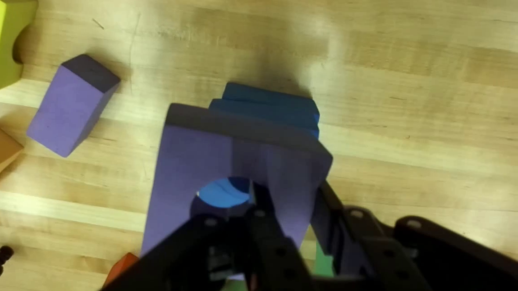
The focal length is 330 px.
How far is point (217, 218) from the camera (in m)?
0.12
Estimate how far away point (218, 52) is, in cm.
26.4
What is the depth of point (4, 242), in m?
0.40
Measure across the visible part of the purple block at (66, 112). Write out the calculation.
True size ≈ 8.3 cm
Edges: (46, 147), (97, 62)
Size in pixels = √((97 − 46)² + (147 − 62)²) = 99 px
